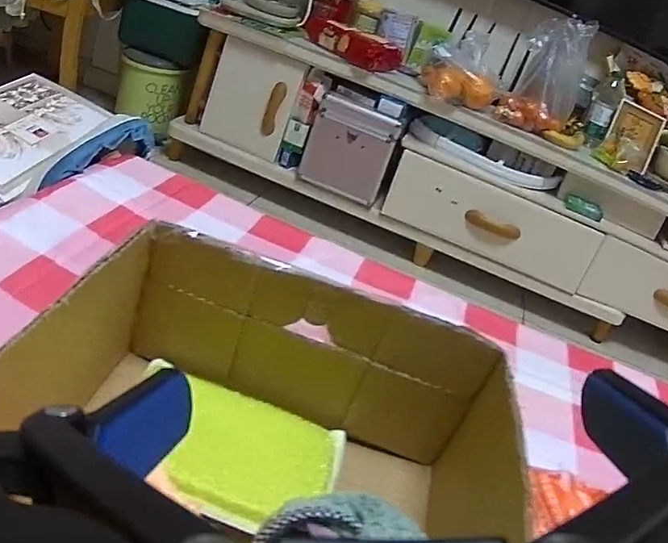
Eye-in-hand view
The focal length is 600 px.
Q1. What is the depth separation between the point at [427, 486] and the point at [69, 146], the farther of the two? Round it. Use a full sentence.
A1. Seen from the camera, the point at [69, 146] lies further off than the point at [427, 486] by about 23 centimetres.

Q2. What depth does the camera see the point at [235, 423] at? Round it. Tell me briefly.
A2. The camera depth at the point at [235, 423] is 32 centimetres.

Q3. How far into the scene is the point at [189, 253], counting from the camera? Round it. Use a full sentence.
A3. The distance between the camera and the point at [189, 253] comes out to 30 centimetres.

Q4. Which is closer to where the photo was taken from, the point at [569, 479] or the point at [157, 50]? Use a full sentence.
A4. Looking at the point at [569, 479] and the point at [157, 50], the camera sits closer to the point at [569, 479].

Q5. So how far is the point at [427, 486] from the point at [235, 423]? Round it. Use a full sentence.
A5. The straight-line distance between the point at [427, 486] and the point at [235, 423] is 11 centimetres.

